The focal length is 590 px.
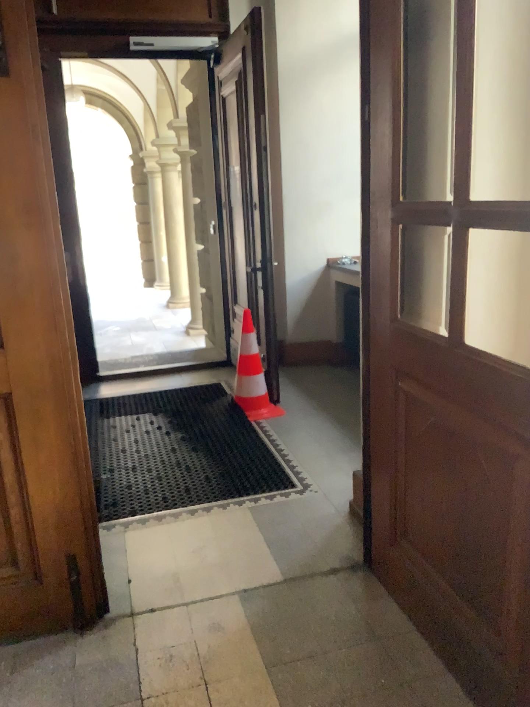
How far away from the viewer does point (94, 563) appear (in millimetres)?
2145

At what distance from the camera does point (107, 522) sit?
276 cm

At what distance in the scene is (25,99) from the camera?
1746 mm

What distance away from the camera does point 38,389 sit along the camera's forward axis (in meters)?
1.91

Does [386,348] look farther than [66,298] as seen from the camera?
Yes

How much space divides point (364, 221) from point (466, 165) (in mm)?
577

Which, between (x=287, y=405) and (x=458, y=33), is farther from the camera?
(x=287, y=405)

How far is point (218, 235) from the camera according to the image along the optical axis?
4.80m

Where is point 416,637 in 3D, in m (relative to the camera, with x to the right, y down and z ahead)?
(0.52, 0.99, 2.00)

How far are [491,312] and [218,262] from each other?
3.13 meters

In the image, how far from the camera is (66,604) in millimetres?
2100

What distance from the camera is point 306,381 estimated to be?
4844 mm

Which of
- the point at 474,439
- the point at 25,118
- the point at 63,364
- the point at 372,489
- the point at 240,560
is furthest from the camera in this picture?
the point at 240,560

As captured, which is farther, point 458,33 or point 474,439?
point 474,439

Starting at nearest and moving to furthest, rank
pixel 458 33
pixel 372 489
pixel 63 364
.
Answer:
pixel 458 33, pixel 63 364, pixel 372 489

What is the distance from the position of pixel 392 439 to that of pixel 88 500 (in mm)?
1093

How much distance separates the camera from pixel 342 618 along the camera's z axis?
212 centimetres

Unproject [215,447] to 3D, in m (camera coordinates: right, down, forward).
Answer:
(-0.30, 0.63, 3.65)

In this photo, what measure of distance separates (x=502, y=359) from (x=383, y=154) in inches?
34.9

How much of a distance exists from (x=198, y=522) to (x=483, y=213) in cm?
199

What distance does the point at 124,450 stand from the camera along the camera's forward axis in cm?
366

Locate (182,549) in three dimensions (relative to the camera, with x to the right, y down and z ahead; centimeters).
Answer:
(-36, 89, 258)

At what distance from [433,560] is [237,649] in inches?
28.5
